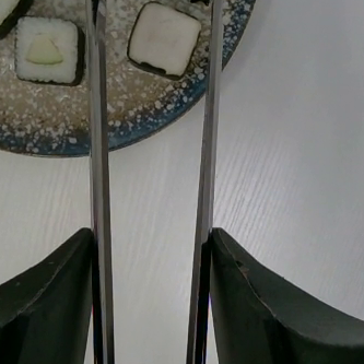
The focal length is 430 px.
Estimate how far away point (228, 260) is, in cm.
11.2
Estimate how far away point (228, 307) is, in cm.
10.6
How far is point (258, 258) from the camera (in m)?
0.33
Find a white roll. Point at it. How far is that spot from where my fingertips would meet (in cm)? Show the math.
Where the fingertips would meet: at (150, 235), depth ≈ 14.9 cm
White roll: at (164, 39), depth ≈ 27.0 cm
Ahead = object depth − fingertip depth = 27.0 − 14.9 = 12.1 cm
Right of the fingertips ≈ 0.6 cm
Down from the fingertips ≈ -10.7 cm
Straight-line distance = √(ahead² + right² + down²) = √(12.1² + 0.6² + (-10.7)²) = 16.2 cm
